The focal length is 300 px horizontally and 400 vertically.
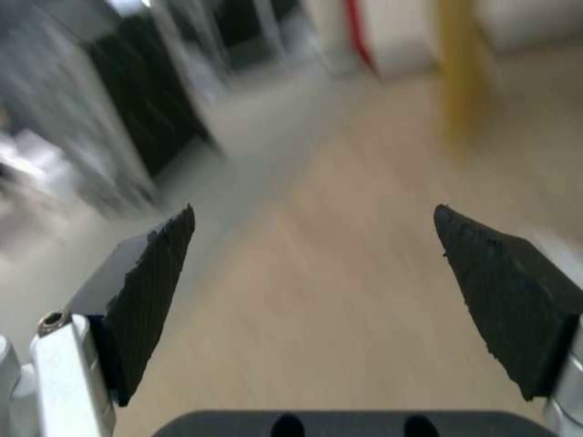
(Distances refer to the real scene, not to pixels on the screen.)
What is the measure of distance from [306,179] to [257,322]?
500mm

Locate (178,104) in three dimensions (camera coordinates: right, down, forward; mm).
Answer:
(-608, -465, 1556)

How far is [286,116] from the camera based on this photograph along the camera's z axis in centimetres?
167.5

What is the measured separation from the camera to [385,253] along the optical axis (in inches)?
27.91

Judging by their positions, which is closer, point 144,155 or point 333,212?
point 333,212

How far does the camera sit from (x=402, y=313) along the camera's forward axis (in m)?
0.587

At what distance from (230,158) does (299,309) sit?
1037 millimetres

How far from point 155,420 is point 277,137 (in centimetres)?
110.5

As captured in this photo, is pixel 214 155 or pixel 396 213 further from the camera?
pixel 214 155

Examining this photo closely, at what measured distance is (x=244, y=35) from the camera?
94.70 inches

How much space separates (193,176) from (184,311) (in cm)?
87.8

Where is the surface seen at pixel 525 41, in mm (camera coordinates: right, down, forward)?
(862, -493, 1059)

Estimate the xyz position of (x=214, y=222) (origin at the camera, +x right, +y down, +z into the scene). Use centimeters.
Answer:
(-31.8, 0.9, 119.3)

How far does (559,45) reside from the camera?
0.973 meters

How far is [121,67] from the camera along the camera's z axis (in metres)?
1.341

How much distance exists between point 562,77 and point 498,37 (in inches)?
12.74

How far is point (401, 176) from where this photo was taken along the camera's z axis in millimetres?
873

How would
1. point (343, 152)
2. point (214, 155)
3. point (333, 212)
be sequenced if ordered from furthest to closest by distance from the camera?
point (214, 155) → point (343, 152) → point (333, 212)

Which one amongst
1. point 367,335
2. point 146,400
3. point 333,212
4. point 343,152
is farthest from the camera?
point 343,152

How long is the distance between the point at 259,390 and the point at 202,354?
209 mm

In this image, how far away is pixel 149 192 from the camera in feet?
4.866

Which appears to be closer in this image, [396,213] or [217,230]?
[396,213]

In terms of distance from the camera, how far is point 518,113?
0.834m
